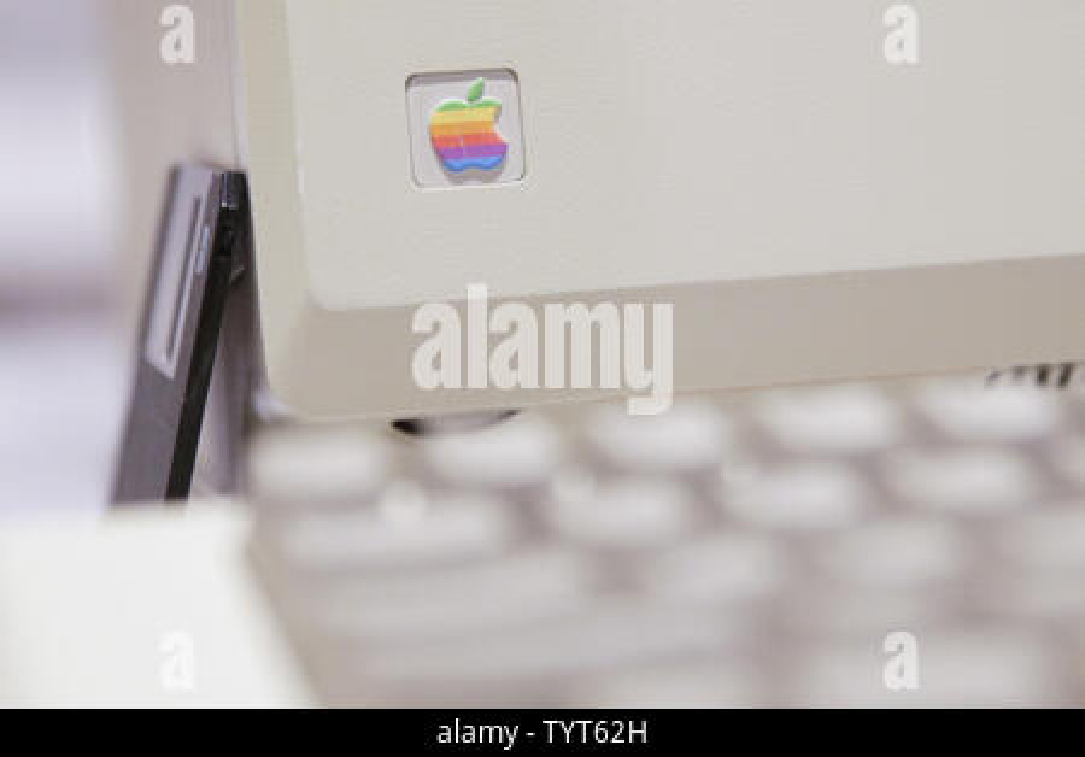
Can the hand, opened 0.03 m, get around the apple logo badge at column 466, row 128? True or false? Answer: true
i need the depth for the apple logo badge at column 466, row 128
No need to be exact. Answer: 28 cm
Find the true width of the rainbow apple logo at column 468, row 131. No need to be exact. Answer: 1 cm
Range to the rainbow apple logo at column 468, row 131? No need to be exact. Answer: 28 cm
